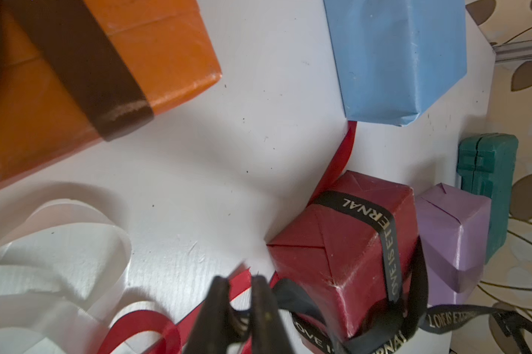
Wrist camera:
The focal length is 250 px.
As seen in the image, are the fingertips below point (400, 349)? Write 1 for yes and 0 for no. 0
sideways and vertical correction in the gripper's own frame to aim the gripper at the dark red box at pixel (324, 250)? 7.1 cm right, 8.2 cm down
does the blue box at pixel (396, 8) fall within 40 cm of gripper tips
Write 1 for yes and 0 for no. 1
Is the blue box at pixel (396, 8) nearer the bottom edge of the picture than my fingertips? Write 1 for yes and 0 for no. 0
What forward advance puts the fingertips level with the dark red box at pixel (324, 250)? 9.0 cm
